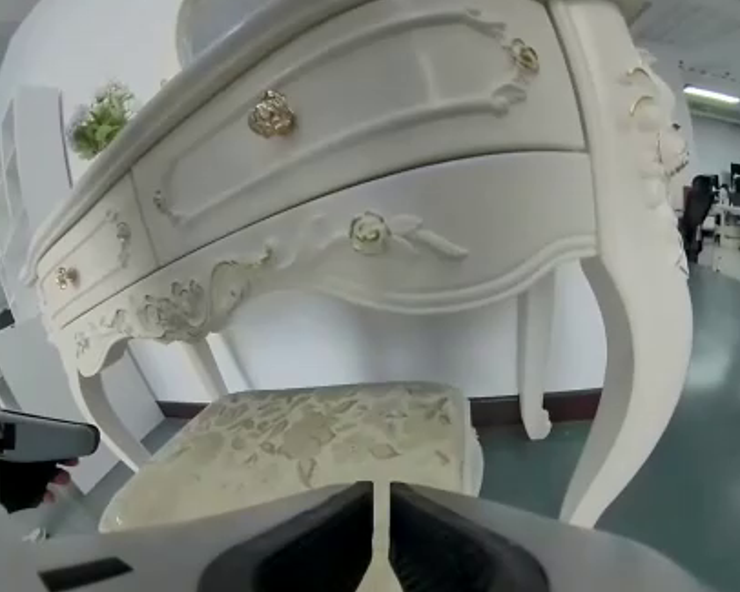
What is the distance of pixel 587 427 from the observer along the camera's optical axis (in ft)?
1.801

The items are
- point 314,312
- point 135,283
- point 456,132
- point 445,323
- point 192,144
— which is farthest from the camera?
point 314,312

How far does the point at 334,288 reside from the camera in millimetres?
197

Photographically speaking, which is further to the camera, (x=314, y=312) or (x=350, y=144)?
(x=314, y=312)

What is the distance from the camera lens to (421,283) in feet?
0.569

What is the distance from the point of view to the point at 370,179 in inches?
6.66

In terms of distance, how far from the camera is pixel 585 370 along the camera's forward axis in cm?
56.2

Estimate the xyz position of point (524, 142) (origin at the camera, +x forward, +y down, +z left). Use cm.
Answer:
(14.1, -9.2, -8.6)

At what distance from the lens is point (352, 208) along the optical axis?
0.175m

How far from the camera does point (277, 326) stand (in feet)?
2.593

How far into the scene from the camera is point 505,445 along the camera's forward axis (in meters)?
0.590

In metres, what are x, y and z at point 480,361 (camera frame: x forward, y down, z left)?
(0.636, 0.157, -0.275)

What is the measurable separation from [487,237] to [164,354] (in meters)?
1.456

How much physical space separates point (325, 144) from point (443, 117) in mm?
73

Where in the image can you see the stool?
[294,434]

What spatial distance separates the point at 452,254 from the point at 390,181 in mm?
57

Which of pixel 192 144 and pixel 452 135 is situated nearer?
pixel 452 135

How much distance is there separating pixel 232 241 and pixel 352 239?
0.107 meters
